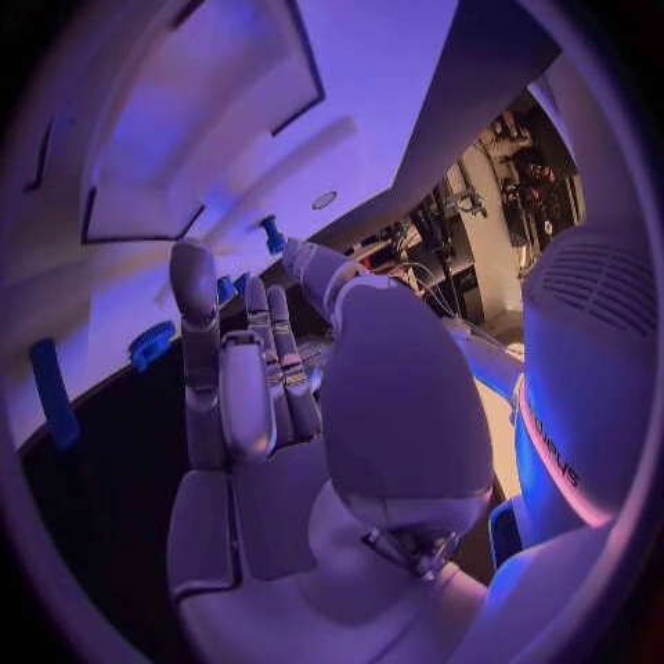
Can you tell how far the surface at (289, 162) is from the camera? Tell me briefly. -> The depth of the surface at (289, 162) is 7.9cm.
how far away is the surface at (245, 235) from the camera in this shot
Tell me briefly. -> Measured from the camera, the surface at (245, 235) is 12.3cm away.
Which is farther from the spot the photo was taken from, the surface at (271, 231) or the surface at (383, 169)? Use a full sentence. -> Of the surface at (271, 231) and the surface at (383, 169), the one with the larger depth is the surface at (383, 169).
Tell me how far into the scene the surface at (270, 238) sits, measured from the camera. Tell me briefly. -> From the lens, the surface at (270, 238) is about 11.9cm away.
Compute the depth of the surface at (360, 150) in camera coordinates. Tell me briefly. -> The surface at (360, 150) lies at roughly 10.3cm from the camera.
